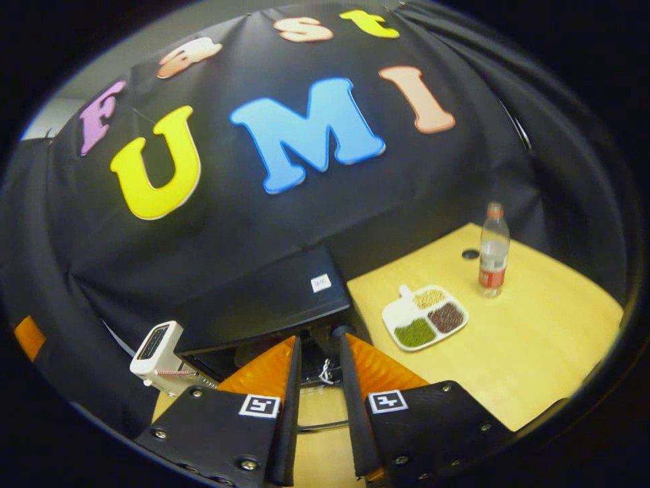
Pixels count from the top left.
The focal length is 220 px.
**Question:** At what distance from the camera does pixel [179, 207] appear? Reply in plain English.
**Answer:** The camera is 469 millimetres from pixel [179, 207].

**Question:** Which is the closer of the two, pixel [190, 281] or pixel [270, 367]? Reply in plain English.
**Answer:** Pixel [270, 367] is in front.

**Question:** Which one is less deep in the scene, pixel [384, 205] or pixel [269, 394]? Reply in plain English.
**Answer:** Pixel [269, 394].

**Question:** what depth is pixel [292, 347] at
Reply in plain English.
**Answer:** It's about 121 millimetres away.

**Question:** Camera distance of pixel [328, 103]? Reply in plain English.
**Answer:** Pixel [328, 103] sits about 437 millimetres away.

